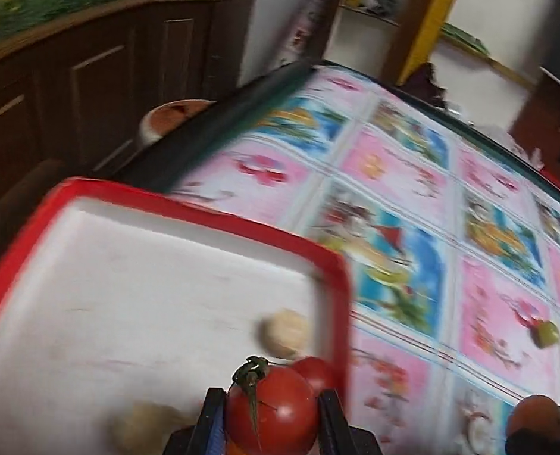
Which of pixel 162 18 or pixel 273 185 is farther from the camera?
pixel 162 18

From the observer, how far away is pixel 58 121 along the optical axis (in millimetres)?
913

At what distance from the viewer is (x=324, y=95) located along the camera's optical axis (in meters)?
0.49

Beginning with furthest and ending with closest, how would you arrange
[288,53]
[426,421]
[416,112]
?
1. [288,53]
2. [416,112]
3. [426,421]

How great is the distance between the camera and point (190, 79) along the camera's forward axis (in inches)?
54.81

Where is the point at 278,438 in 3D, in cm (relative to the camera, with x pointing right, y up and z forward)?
(0.0, -5.9, 9.1)

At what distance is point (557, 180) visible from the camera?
4.645ft

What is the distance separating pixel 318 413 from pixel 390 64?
156.7cm

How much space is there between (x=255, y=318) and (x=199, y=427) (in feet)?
0.45

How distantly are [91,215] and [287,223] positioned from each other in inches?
5.99

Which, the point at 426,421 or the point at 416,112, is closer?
the point at 426,421

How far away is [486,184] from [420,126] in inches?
5.62

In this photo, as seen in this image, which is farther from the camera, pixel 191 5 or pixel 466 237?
pixel 191 5

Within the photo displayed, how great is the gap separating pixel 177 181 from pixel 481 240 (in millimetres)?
321

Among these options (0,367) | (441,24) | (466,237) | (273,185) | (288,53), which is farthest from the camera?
(288,53)

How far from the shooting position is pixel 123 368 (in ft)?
0.57

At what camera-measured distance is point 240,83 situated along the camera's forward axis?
5.898 ft

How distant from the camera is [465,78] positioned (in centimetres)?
137.9

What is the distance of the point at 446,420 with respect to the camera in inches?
8.12

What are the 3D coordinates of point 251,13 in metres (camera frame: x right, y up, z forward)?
(-0.124, 1.025, 1.524)

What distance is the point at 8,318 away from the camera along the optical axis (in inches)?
6.61

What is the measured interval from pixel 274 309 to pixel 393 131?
0.36 meters

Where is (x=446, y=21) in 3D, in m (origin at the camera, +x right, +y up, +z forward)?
(0.681, 0.902, 1.258)
